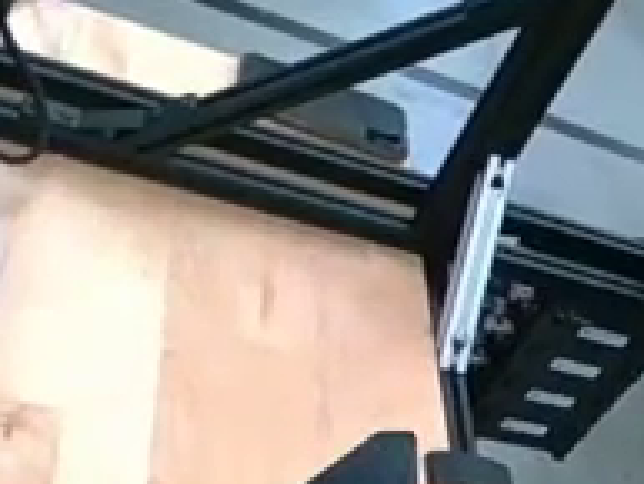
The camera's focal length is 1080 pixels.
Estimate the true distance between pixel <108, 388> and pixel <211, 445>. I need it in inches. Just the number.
2.5
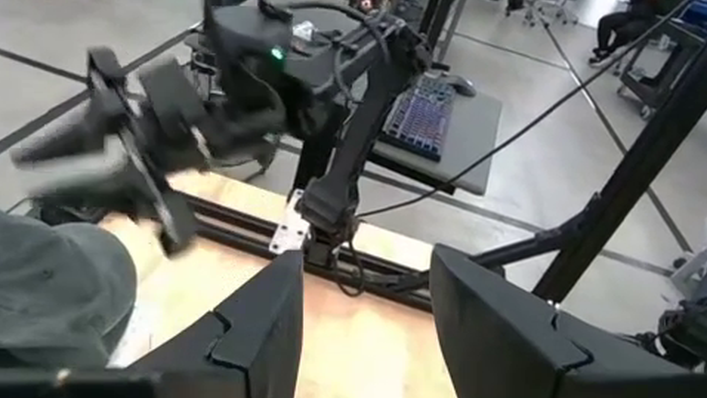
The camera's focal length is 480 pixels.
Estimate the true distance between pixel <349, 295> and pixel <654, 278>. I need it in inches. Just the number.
100.0
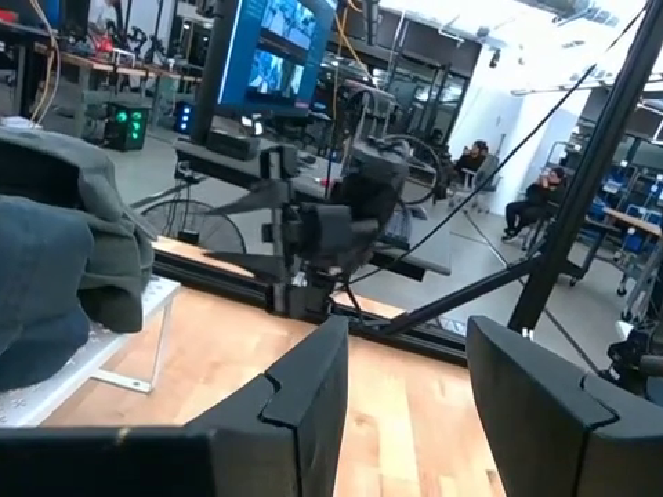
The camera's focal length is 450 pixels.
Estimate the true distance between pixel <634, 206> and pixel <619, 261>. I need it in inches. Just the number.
32.8
